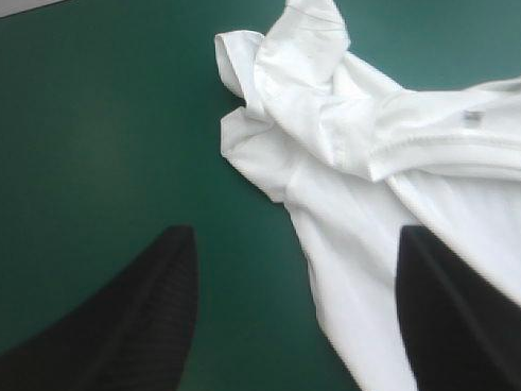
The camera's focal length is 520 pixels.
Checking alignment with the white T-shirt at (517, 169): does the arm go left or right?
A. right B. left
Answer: A. right
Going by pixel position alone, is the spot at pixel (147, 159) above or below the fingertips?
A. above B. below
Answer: A. above
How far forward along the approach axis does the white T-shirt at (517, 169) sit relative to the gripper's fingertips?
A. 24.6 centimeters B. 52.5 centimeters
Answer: A. 24.6 centimeters
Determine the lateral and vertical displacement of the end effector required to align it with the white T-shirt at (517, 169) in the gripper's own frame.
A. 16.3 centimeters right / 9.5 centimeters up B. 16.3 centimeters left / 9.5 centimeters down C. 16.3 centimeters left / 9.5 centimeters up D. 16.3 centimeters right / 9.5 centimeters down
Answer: D. 16.3 centimeters right / 9.5 centimeters down
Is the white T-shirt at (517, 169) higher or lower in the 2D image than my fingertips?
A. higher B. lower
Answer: A. higher
